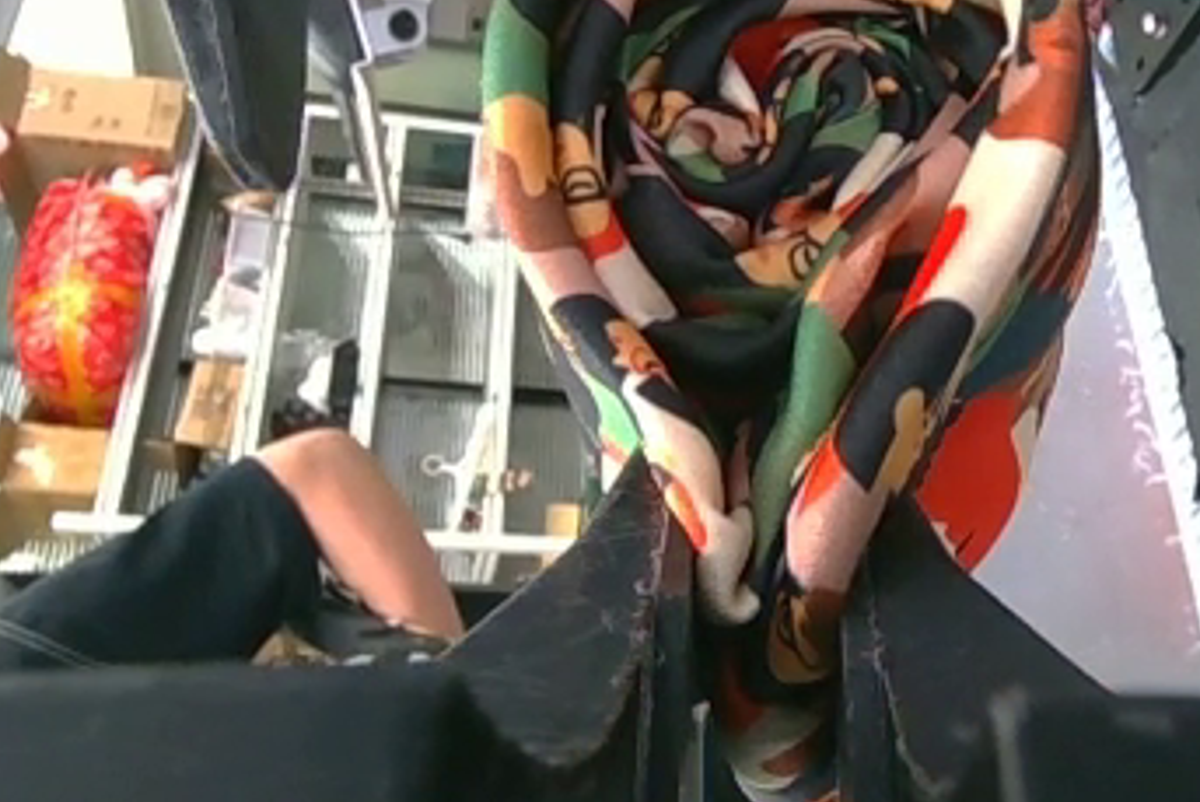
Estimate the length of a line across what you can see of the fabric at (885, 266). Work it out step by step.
Actual size ~ 5.4 cm
Opposite edges: (529, 283), (1088, 257)
Size in pixels = sqrt((1088 - 529)**2 + (283 - 257)**2) = 560 px
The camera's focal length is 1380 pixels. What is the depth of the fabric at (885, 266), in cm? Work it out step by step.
Distance from the camera = focal length * actual size / size in pixels = 1380 * 5.4 / 560 = 13.3 cm
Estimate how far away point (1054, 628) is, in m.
0.61
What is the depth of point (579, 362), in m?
0.12
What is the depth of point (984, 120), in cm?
12.5
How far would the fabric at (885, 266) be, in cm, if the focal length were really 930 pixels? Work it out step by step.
Distance from the camera = focal length * actual size / size in pixels = 930 * 5.4 / 560 = 9.0 cm
